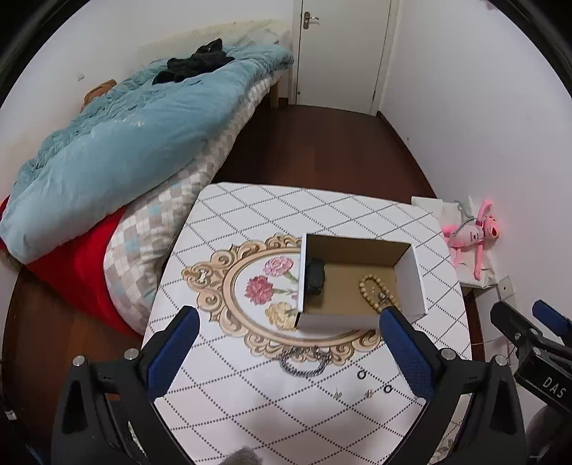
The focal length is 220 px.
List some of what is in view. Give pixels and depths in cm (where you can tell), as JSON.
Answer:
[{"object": "open cardboard box", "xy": [410, 286], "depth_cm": 29.1}, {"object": "wooden bead bracelet", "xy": [371, 286]}, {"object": "blue duvet", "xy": [125, 142], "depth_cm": 31.3}, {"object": "pink plush toy", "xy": [471, 235], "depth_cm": 63.7}, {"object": "thick silver chain", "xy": [304, 362]}, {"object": "patterned table", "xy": [257, 222], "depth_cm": 40.4}]

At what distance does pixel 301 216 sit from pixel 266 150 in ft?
3.562

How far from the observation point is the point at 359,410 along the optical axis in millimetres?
223

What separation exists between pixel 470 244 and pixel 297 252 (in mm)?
762

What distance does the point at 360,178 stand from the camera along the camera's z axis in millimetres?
1212

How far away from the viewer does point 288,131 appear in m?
1.506

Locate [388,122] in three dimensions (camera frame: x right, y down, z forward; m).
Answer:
(0.931, -1.129, 1.672)

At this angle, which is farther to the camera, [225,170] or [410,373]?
[225,170]

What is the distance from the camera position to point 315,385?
9.70 inches

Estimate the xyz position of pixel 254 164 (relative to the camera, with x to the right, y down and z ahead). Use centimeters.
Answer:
(-20.0, -47.0, 123.8)

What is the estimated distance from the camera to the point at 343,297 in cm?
32.3

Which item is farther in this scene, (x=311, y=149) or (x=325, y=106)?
(x=325, y=106)

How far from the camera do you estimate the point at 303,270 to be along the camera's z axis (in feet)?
0.886

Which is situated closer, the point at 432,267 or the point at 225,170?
the point at 432,267

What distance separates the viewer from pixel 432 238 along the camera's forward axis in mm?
404

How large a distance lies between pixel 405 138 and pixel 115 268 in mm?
1846

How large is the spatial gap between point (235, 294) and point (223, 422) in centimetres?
19.4

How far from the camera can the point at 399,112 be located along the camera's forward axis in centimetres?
142.9
